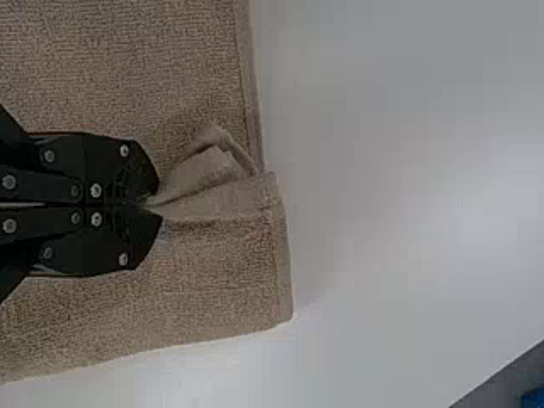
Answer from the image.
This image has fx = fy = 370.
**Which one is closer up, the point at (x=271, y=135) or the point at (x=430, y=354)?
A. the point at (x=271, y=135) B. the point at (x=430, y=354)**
A

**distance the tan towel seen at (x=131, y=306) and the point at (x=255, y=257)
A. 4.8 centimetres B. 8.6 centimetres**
B

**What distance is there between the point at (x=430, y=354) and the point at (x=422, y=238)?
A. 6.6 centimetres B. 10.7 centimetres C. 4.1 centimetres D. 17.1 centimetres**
B

